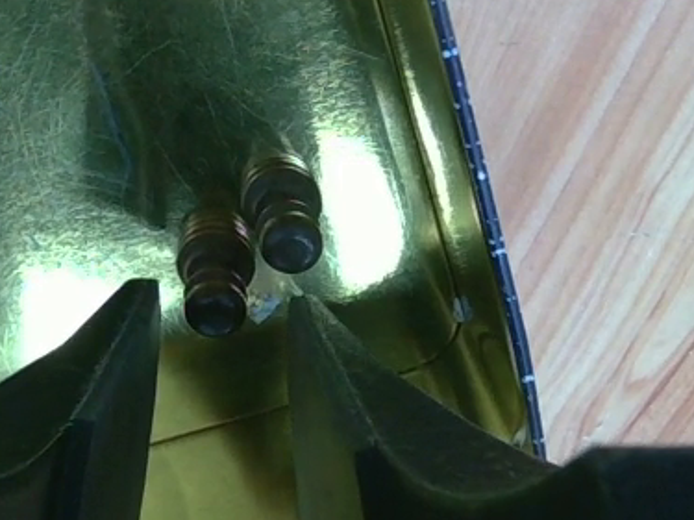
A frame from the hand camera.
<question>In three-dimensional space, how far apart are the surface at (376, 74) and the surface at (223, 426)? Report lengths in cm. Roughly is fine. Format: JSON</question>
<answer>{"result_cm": 9}</answer>
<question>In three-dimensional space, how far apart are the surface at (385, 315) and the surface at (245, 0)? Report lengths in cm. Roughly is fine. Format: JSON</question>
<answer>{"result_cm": 7}</answer>
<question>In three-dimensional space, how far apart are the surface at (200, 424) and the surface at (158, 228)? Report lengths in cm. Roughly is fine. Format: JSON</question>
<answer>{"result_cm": 5}</answer>
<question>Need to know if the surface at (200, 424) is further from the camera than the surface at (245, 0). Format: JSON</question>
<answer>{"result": true}</answer>
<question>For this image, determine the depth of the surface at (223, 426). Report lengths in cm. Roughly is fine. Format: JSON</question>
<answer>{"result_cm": 18}</answer>
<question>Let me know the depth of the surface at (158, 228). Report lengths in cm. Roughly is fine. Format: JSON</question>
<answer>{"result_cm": 16}</answer>
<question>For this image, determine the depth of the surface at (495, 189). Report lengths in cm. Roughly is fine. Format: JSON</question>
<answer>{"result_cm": 17}</answer>
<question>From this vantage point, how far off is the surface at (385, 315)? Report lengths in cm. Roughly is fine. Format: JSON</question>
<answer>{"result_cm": 18}</answer>
